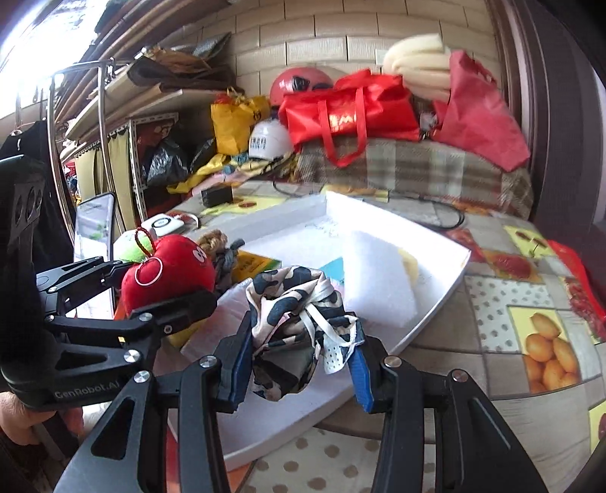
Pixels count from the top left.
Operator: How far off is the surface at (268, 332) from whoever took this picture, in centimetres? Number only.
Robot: 9.6
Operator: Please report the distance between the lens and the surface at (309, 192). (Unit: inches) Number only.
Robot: 20.5
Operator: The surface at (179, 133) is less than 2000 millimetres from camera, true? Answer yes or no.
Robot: Yes.
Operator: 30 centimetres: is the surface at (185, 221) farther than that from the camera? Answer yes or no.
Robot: Yes.
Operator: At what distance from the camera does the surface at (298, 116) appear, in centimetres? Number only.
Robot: 59.2
